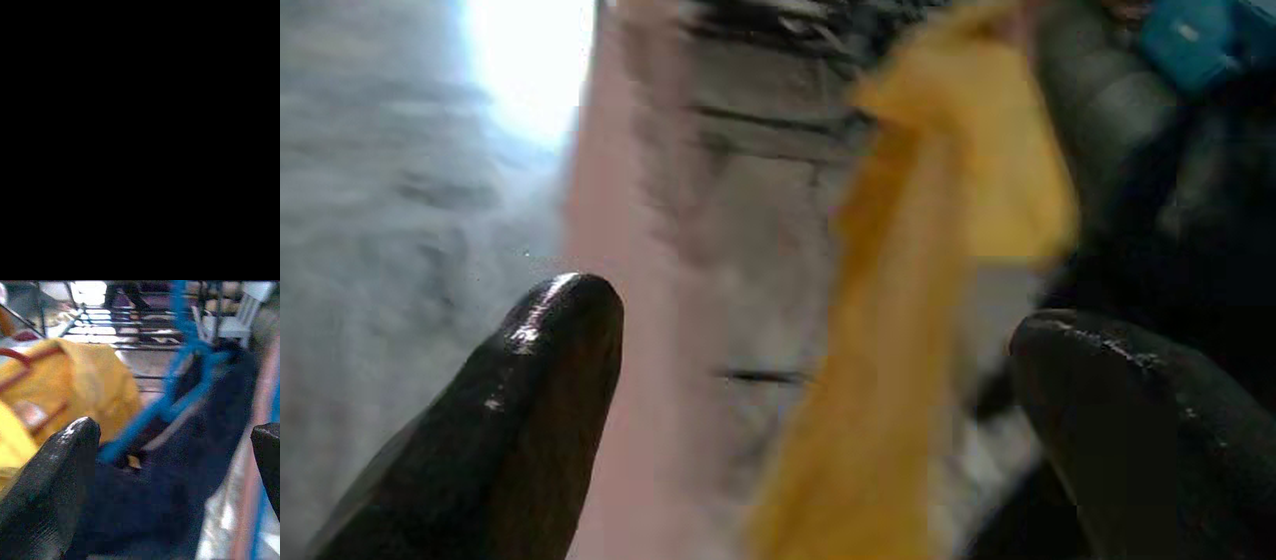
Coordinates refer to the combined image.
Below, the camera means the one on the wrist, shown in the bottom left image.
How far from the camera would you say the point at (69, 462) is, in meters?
Roughly 0.071m.
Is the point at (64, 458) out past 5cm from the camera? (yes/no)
Yes.
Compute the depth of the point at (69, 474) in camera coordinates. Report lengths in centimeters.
Roughly 7.2cm.
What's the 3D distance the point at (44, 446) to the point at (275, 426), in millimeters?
Roughly 84mm.
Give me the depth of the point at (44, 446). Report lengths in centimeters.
Roughly 7.5cm.
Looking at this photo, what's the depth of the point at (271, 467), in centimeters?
Roughly 8.5cm.
